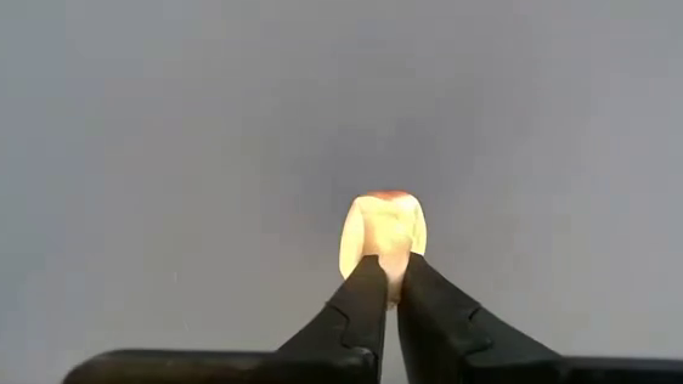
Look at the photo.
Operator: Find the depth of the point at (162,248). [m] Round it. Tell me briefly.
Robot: The point at (162,248) has a depth from the camera of 0.14 metres.
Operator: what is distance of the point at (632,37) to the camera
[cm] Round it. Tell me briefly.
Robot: From where the picture was taken, the point at (632,37) is about 12 centimetres away.
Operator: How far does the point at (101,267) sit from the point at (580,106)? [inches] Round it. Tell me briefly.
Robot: The straight-line distance between the point at (580,106) and the point at (101,267) is 7 inches.
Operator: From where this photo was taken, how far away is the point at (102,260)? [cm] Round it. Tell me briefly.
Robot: Measured from the camera, the point at (102,260) is 14 centimetres away.
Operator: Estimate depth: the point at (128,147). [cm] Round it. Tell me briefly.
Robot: The estimated depth of the point at (128,147) from the camera is 13 centimetres.
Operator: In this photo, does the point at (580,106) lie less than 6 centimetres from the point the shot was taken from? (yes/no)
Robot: no
